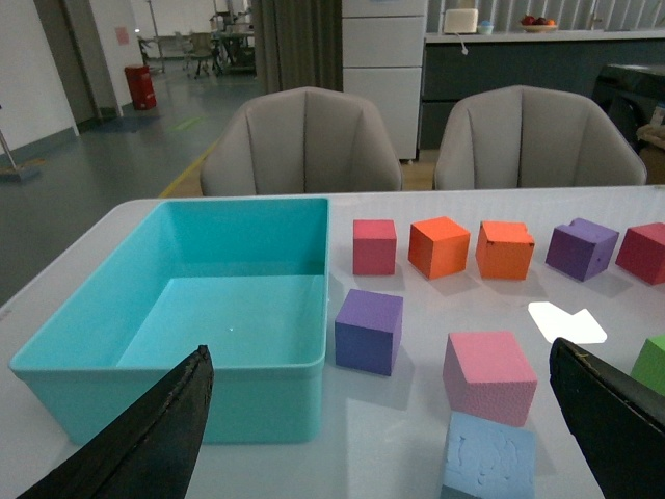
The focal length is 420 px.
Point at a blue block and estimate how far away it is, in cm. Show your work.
Location: (490, 456)
Opposite edges: (446, 452), (534, 461)
Size in pixels = sqrt((534 - 446)**2 + (461 - 452)**2) = 88 px
Physical size ~ 5.7 cm
Distance = focal length * physical size / size in pixels = 420 * 5.7 / 88 = 27.2 cm
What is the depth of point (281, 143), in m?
1.045
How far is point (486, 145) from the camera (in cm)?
102.5
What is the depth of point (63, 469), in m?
0.064
